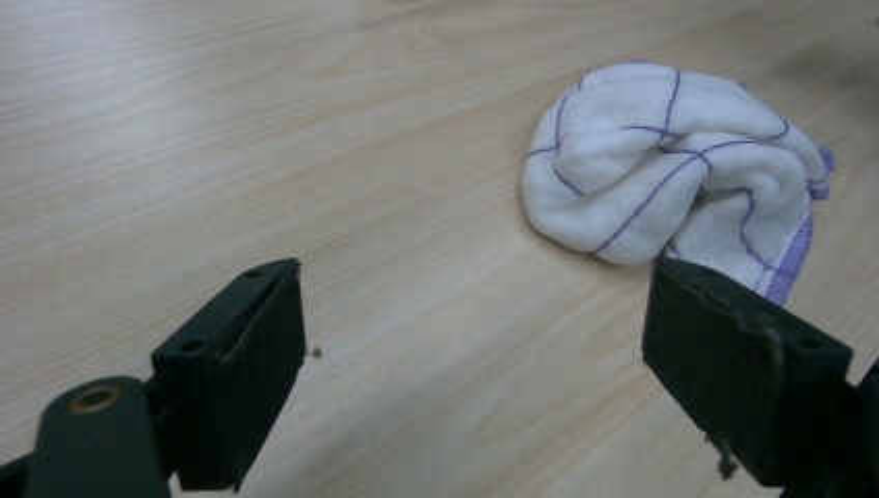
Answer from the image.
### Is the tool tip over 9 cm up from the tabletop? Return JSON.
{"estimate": false}

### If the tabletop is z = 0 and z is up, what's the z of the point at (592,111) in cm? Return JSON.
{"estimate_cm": 3.1}

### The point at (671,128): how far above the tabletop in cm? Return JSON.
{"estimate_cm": 4.2}

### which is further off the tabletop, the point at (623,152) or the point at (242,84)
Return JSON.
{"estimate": "point at (623,152)"}

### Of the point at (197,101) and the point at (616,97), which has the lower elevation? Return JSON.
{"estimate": "point at (197,101)"}

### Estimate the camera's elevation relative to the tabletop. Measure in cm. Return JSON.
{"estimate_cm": 13.6}

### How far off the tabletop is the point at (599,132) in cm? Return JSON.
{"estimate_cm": 3.4}

